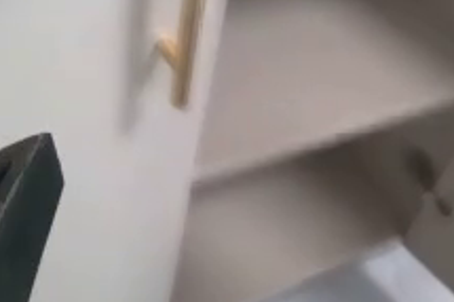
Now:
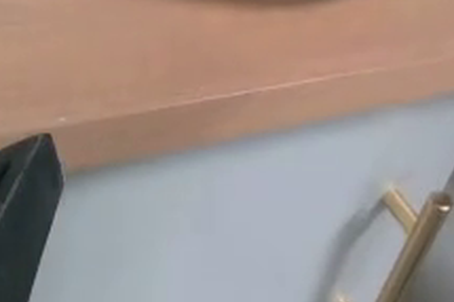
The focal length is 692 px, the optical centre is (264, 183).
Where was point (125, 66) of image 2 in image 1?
out of view
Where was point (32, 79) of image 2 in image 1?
out of view
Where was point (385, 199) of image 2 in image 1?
out of view
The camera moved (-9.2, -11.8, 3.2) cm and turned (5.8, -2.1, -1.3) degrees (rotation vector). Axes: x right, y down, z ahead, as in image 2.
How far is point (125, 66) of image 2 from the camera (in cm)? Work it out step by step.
Match in image 1: out of view, so can't triangulate
Estimated depth ≈ 18.7 cm
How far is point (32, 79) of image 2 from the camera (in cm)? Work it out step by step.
Match in image 1: out of view, so can't triangulate
Estimated depth ≈ 17.5 cm
